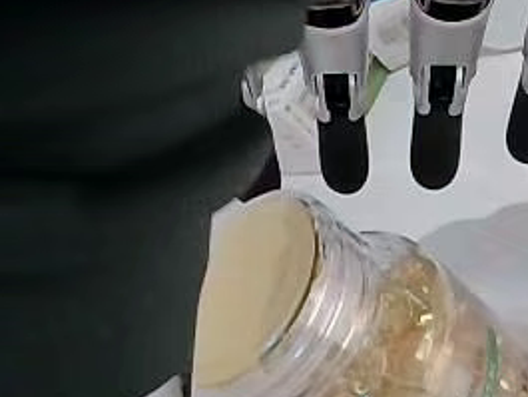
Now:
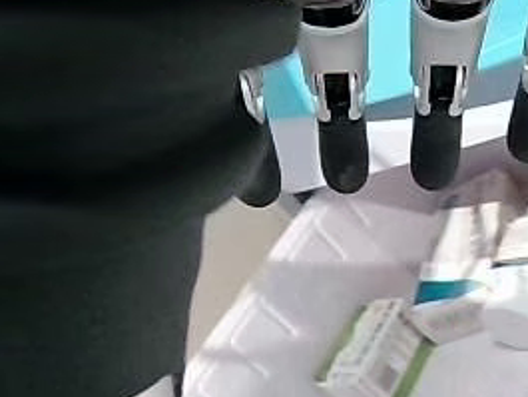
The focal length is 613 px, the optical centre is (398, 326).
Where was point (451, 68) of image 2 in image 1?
on the gripper
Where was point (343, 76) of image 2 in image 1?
on the gripper
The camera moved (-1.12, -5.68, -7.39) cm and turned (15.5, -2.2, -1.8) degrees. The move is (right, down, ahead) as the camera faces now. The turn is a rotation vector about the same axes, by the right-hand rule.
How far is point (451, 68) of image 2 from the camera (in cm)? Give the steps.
In image 1: it moves with the camera, so can't triangulate
Estimated depth ≈ 11.7 cm
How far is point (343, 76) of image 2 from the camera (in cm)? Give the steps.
In image 1: it moves with the camera, so can't triangulate
Estimated depth ≈ 11.8 cm
